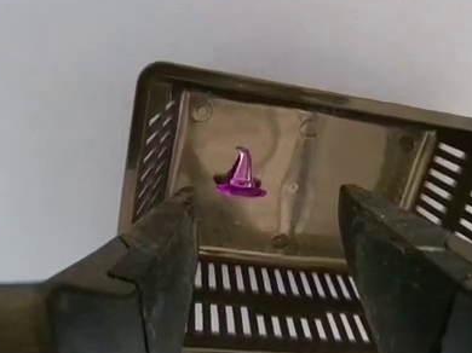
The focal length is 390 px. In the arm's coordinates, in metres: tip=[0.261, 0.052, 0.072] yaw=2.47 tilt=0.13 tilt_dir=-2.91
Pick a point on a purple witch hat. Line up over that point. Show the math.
Purple witch hat: pixel (239, 175)
Going straight down, the gripper lands at: (242, 144)
Error right in the picture ~ -0.002 m
Error up in the picture ~ -0.014 m
Picture right, in the arm's axes = (cos(yaw), sin(yaw)) = (cos(2.47), sin(2.47)) = (-0.783, 0.622)
Picture up, in the arm's axes = (-sin(yaw), cos(yaw)) = (-0.622, -0.783)
Move = error right * picture right + error up * picture up = -0.002 * (-0.783, 0.622) + (-0.014) * (-0.622, -0.783) = (0.010, 0.010) m
Goal = tip + move = (0.261, 0.052) + (0.010, 0.010) = (0.271, 0.062) m
Length of the move = sqrt(0.010**2 + 0.010**2) = 0.014 m
Lined up already (within 0.02 m)? 0.014 < 0.02, so yes
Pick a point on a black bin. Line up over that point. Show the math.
Black bin: pixel (329, 186)
Going straight down, the gripper lands at: (242, 144)
Error right in the picture ~ 0.044 m
Error up in the picture ~ -0.023 m
Picture right, in the arm's axes = (cos(yaw), sin(yaw)) = (cos(2.47), sin(2.47)) = (-0.783, 0.622)
Picture up, in the arm's axes = (-sin(yaw), cos(yaw)) = (-0.622, -0.783)
Move = error right * picture right + error up * picture up = 0.044 * (-0.783, 0.622) + (-0.023) * (-0.622, -0.783) = (-0.020, 0.045) m
Goal = tip + move = (0.261, 0.052) + (-0.020, 0.045) = (0.241, 0.097) m
Length of the move = sqrt((-0.020)**2 + 0.045**2) = 0.049 m
Lined up already (within 0.02 m)? 0.049 >= 0.02, so no
